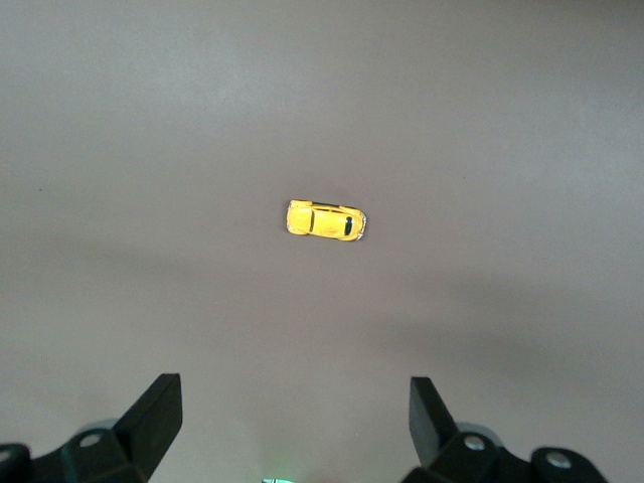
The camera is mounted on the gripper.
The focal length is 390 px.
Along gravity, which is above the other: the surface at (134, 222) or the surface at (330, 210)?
The surface at (330, 210).
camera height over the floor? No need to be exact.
0.55 m.
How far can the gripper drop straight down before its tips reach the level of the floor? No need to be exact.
0.40 m.
